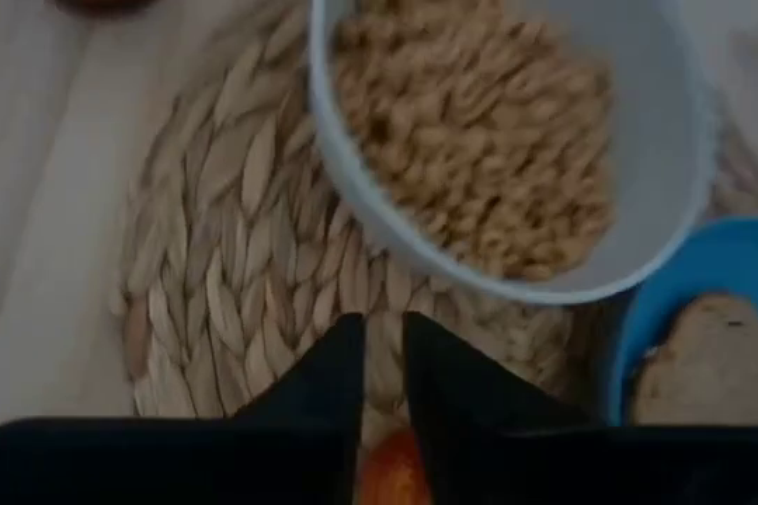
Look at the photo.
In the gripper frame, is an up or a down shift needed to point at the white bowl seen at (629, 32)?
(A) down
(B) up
(B)

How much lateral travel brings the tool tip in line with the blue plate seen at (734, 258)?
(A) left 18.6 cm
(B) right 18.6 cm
(B)

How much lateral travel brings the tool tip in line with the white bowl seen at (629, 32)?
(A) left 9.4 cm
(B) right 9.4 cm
(B)

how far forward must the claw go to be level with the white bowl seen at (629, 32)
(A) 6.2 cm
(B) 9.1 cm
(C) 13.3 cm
(B)

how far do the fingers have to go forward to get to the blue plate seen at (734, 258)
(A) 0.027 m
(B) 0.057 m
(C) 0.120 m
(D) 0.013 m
(C)

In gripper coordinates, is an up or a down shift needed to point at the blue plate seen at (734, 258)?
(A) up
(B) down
(B)

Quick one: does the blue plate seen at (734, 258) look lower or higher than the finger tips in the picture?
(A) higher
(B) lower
(A)

